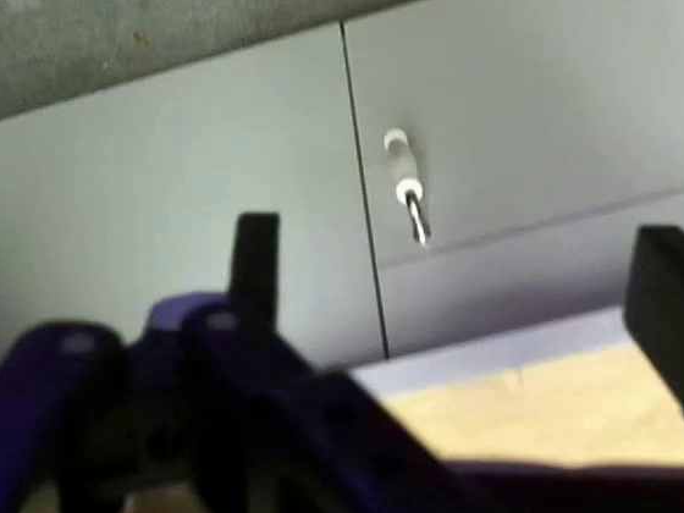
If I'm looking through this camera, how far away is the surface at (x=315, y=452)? Roughly 9.0 cm.
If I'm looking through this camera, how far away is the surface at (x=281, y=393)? Roughly 9.9 cm.
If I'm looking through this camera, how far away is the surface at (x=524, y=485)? Roughly 9.9 cm.
